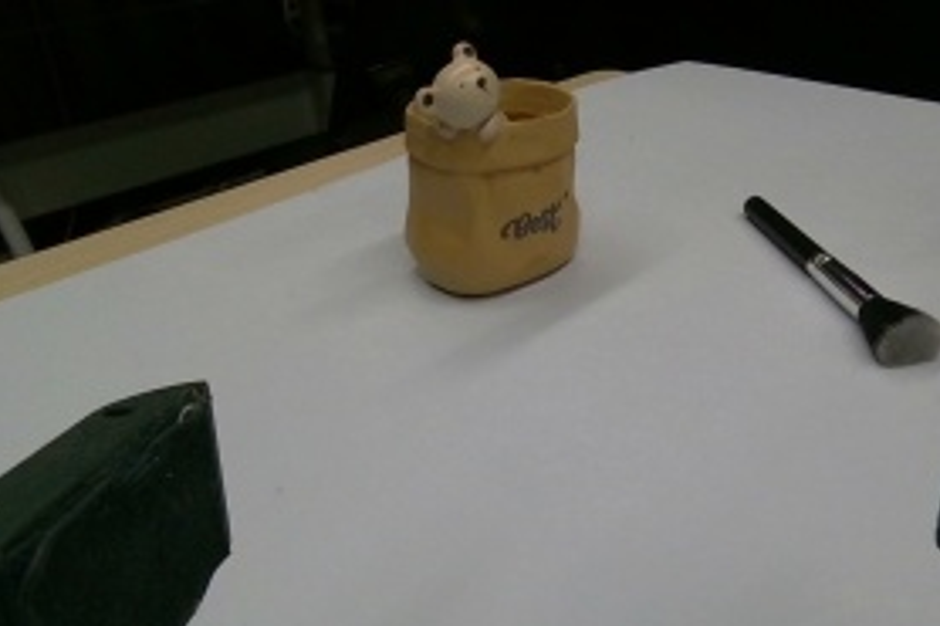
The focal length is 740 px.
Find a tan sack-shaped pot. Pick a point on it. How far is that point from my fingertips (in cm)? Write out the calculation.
Where the fingertips would meet: at (596, 419), depth ≈ 11.2 cm
Tan sack-shaped pot: at (491, 187), depth ≈ 31.1 cm
Ahead = object depth - fingertip depth = 31.1 - 11.2 = 19.9 cm
Right of the fingertips ≈ -2.6 cm
Down from the fingertips ≈ -9.5 cm
Total distance = sqrt(ahead^2 + right^2 + down^2) = sqrt(19.9^2 + (-2.6)^2 + (-9.5)^2) = 22.2 cm
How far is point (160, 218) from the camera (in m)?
0.490
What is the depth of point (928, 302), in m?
0.325
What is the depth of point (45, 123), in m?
1.526
